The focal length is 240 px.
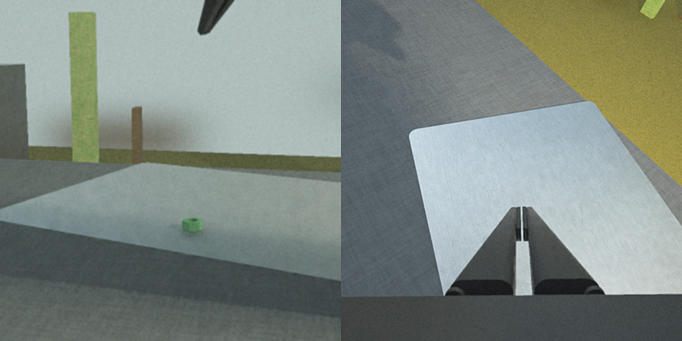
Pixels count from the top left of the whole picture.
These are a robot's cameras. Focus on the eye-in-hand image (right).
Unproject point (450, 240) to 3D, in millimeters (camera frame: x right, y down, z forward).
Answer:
(-81, 94, 321)

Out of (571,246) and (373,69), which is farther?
(373,69)

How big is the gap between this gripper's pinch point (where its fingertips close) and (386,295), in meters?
0.24

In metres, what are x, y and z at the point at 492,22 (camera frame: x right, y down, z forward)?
(-0.050, -0.383, 0.616)

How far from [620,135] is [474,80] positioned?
1.042 ft

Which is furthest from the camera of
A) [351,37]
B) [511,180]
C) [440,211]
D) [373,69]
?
[351,37]

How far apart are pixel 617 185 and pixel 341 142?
0.46m

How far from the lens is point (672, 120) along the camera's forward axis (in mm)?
1649

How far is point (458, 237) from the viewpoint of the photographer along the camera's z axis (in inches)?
12.76

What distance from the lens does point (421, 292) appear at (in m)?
0.29

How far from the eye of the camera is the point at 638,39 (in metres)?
2.16

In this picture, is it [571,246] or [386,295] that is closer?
[386,295]

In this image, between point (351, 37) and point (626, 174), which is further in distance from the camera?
point (351, 37)

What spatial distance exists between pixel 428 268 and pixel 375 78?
1.199 feet

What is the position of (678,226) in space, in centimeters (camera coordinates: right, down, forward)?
(27.5, 9.2, 39.2)

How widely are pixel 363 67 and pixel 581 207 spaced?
47.8cm

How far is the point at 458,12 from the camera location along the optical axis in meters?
0.61

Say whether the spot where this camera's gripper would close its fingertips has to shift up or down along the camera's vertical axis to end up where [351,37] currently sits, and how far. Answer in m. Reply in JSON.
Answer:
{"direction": "up", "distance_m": 0.301}

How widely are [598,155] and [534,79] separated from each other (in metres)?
0.22

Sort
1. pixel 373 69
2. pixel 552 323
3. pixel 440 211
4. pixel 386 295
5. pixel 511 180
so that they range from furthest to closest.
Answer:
pixel 373 69
pixel 511 180
pixel 440 211
pixel 386 295
pixel 552 323

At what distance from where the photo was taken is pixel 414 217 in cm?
33.0

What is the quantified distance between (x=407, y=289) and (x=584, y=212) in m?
0.27

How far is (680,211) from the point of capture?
16.10 inches

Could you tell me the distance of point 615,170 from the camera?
0.43 metres

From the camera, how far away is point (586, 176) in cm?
41.2

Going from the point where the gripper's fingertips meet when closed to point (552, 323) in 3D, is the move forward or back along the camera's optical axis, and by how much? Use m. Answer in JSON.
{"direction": "back", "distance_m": 0.091}

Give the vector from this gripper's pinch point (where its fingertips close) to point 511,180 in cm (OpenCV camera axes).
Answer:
(-0.6, -0.8, 24.6)
